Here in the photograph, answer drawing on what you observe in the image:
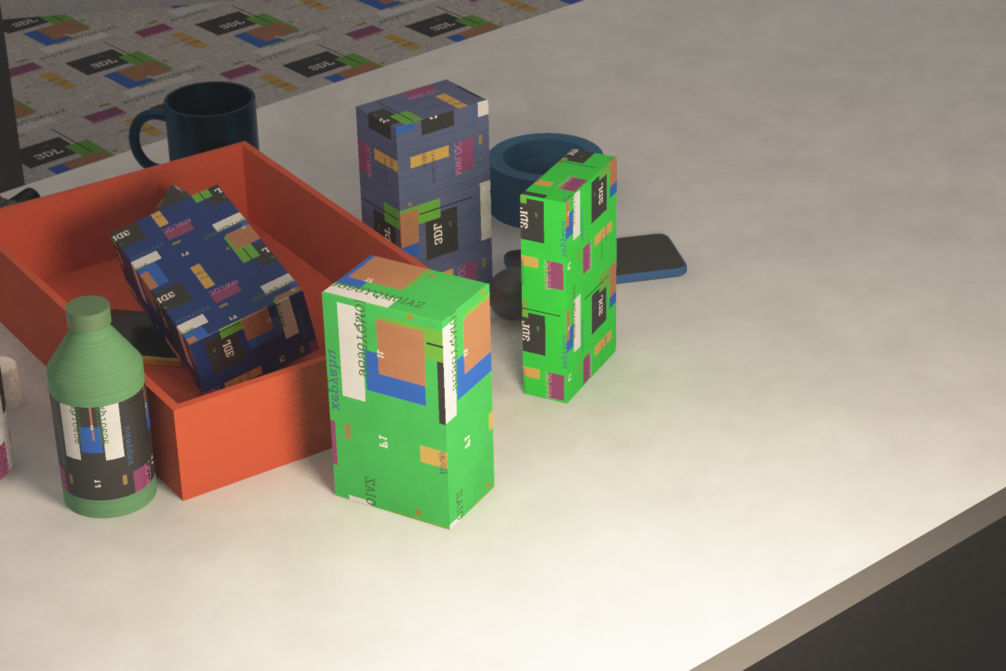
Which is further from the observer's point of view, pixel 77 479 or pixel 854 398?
pixel 854 398

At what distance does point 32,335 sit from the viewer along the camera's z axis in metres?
1.777

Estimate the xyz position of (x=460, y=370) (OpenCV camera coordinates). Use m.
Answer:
(-0.029, 0.024, 1.515)

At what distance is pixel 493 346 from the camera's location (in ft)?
5.858

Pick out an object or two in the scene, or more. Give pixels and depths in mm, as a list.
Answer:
- box (410, 390): 1517 mm

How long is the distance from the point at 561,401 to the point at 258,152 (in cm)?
40.6

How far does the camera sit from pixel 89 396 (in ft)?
5.022

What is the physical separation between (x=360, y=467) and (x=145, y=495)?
0.509 feet

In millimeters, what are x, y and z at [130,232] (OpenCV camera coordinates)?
(-295, -81, 1775)

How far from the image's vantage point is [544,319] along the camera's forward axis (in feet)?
5.504

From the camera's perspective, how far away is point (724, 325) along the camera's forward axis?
1808 millimetres

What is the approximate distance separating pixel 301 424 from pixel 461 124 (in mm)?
308

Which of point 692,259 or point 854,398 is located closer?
point 854,398

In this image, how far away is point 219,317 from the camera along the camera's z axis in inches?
66.32

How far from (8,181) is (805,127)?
1674 mm

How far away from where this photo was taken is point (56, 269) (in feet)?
6.229

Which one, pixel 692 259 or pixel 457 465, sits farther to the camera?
pixel 692 259

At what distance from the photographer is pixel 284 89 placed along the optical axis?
441.6 cm
